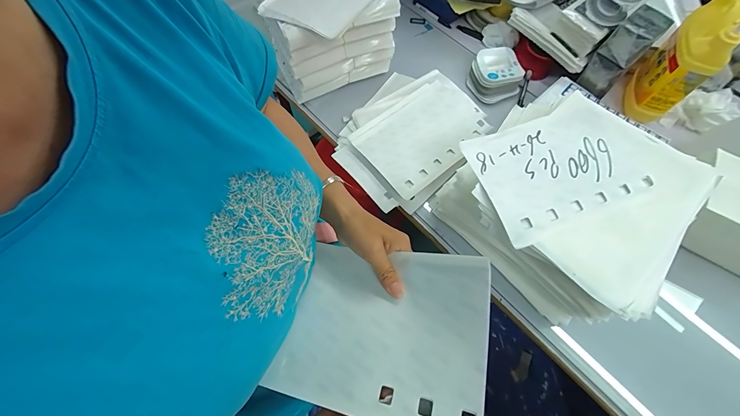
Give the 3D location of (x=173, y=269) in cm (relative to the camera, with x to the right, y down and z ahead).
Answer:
(-13.0, 4.0, 20.7)

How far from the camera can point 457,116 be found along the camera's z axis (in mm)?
649

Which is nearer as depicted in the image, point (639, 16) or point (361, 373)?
point (361, 373)

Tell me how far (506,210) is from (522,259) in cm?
11.1

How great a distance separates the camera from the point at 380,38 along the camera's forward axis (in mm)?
637

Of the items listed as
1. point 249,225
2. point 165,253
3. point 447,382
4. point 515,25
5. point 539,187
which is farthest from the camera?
point 515,25

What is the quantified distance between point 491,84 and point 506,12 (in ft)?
0.624

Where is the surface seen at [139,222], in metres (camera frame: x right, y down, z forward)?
(-0.142, 0.009, 0.193)

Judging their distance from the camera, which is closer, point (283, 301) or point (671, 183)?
point (283, 301)

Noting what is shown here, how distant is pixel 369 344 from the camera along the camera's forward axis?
1.070 feet

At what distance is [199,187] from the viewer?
0.224 m

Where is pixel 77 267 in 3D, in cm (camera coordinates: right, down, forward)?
(-15.7, 3.2, 16.8)

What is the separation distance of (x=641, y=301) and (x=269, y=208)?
1.453 feet

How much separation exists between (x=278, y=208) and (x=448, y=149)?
1.396 ft

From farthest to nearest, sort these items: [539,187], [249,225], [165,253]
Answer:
[539,187]
[249,225]
[165,253]

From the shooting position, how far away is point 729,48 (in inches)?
19.92

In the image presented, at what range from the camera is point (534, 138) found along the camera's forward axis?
17.73 inches

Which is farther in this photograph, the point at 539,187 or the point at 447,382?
the point at 539,187

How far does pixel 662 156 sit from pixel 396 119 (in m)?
0.420

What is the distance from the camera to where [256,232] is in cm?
25.9

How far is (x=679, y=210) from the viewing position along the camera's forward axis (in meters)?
0.426

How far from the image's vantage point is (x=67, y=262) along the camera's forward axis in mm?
164

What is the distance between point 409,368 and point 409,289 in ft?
0.250
